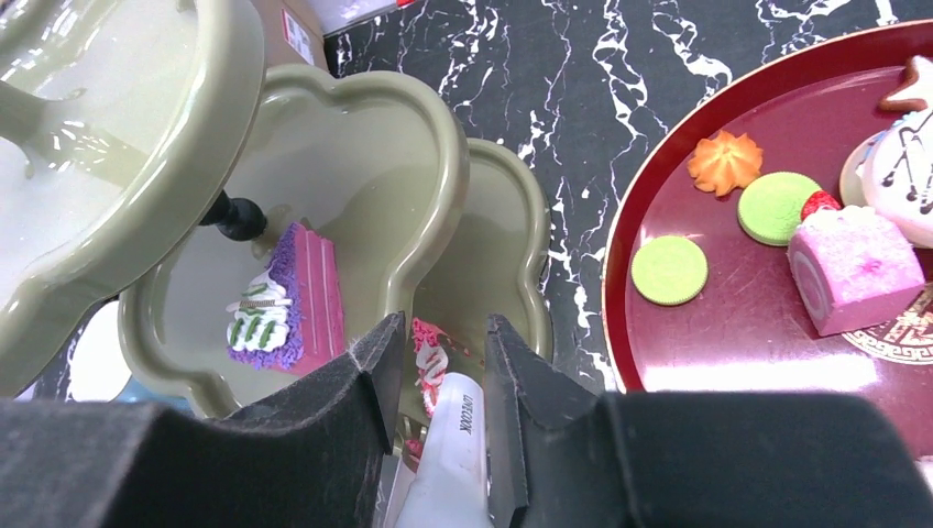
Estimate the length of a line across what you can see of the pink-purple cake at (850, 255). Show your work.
Real size ≈ 6.1 cm
Edges: (832, 209), (877, 323)
Apparent size = √((877 - 832)² + (323 - 209)²) = 123 px
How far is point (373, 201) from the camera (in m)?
0.254
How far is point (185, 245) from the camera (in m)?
0.311
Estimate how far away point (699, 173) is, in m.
0.305
